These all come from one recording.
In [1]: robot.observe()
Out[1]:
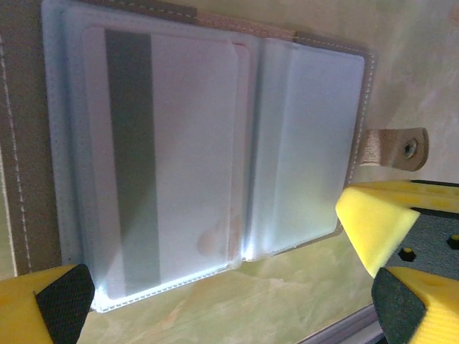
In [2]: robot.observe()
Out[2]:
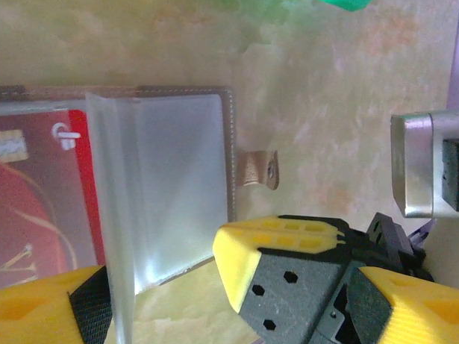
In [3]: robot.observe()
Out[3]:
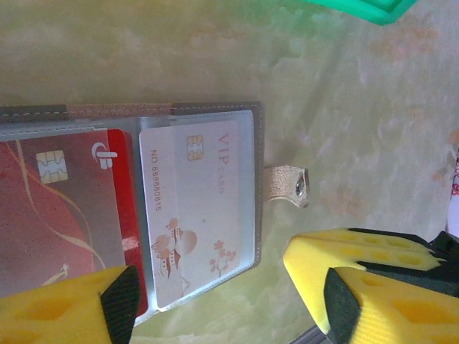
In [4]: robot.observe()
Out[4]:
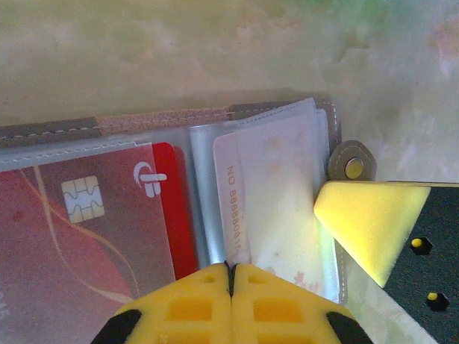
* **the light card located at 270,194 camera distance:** 11.0 cm
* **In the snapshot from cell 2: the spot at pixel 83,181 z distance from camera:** 11.9 cm
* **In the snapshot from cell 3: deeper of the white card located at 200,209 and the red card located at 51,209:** The white card
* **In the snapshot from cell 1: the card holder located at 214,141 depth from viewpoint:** 10.5 cm
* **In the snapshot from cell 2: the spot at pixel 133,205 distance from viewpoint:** 13.7 cm
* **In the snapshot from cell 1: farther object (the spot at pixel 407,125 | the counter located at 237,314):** The spot at pixel 407,125
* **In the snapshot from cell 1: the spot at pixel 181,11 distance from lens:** 9.8 cm
